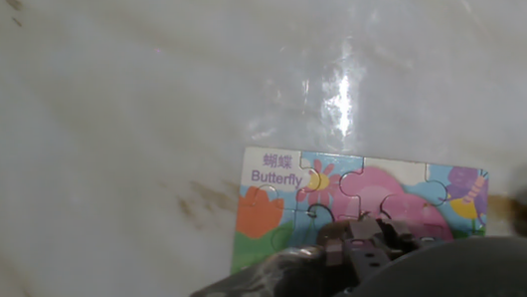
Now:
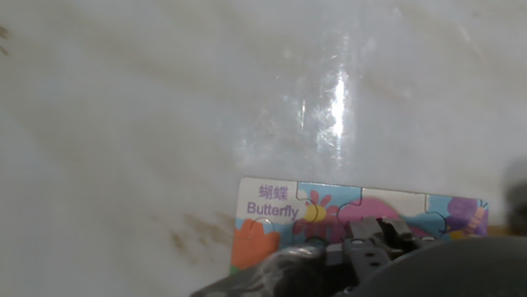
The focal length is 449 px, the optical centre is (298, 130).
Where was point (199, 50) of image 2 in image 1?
[206, 22]
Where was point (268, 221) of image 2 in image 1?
[272, 188]
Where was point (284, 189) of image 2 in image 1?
[288, 158]
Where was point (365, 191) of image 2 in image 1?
[367, 160]
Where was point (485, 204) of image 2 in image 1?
[485, 173]
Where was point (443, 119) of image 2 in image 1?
[445, 90]
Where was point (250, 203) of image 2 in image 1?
[254, 171]
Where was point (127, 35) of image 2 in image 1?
[136, 7]
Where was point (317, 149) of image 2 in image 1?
[321, 119]
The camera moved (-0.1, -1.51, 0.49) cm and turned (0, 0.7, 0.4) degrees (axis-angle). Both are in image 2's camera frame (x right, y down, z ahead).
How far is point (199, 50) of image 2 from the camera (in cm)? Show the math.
Same point in image 1: (206, 22)
Lens distortion: small
Corrected for the turn = (206, 22) rotated by (0, -0.7, -0.4) degrees = (200, 22)
Disparity in y = 22 − 50 = -28 px
Pixels from centre = 22 − 130 = -108 px
Depth = (focal length × move down − pixels from centre × move ahead) / disparity = (449 × (-1.51) − (-108) × 0.49) / (-28) = (-677.99 − (-52.92)) / (-28) = -625.07 / (-28) = 22.3 cm
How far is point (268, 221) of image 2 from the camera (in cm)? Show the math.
Same point in image 1: (272, 188)
Lens distortion: small
Corrected for the turn = (272, 188) rotated by (0, -0.7, -0.4) degrees = (267, 188)
Disparity in y = 188 − 221 = -33 px
Pixels from centre = 188 − 130 = 58 px
Depth = (focal length × move down − pixels from centre × move ahead) / disparity = (449 × (-1.51) − 58 × 0.49) / (-33) = (-677.99 − 28.42) / (-33) = -706.41 / (-33) = 21.4 cm
